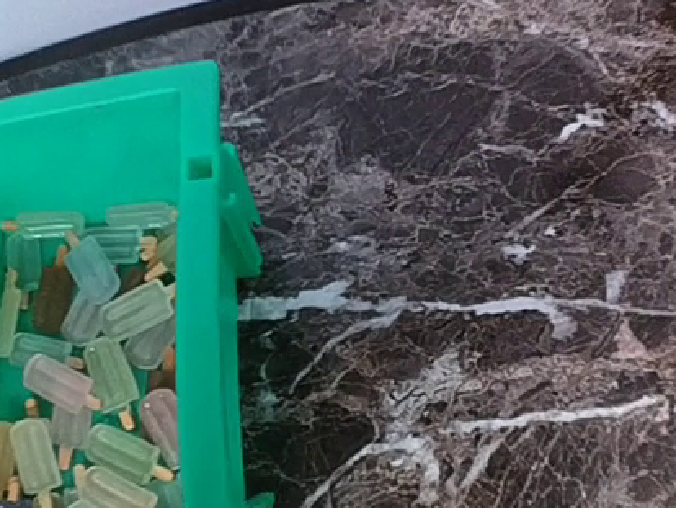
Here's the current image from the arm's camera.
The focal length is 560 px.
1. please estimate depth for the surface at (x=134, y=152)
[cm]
Approximately 17 cm
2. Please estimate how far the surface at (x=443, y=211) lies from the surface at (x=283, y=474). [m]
Approximately 0.11 m
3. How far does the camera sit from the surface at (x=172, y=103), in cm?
Approximately 15 cm
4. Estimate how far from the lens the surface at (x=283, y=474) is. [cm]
Approximately 18 cm
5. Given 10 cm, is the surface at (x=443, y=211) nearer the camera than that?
No
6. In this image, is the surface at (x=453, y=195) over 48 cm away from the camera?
No
